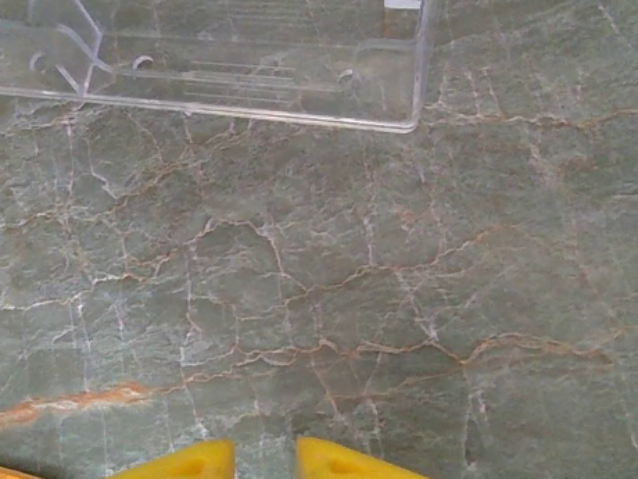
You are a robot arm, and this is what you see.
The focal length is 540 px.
Q1. find the forward offset of the stand at [164, 15] from the fingertips along the gripper's axis
(Unit: inches) A rough figure will do. Return JSON.
A1. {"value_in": 4}

Q2. How far must the end effector travel sideways and vertically to aim directly at the stand at [164, 15]? (Unit: inches) A rough figure will do. Return JSON. Count right and down as positive.
A2. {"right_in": -1, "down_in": -3}

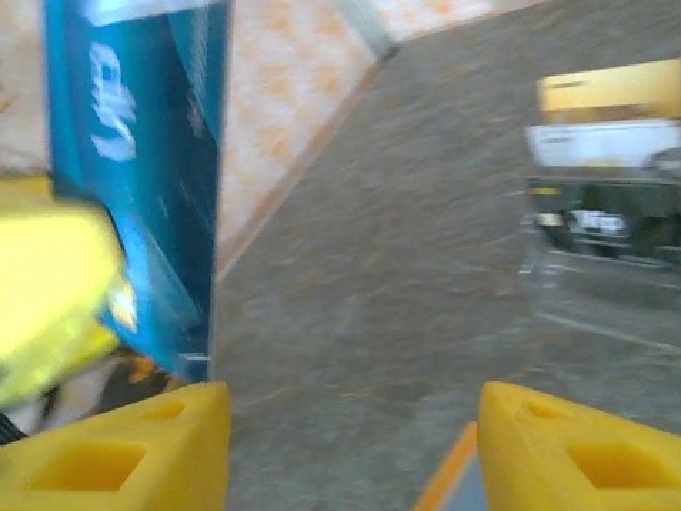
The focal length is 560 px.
Q3. find the forward offset of the stand at [661, 176] from the fingertips along the gripper's axis
(Unit: inches) A rough figure will do. Return JSON.
A3. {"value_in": 8}

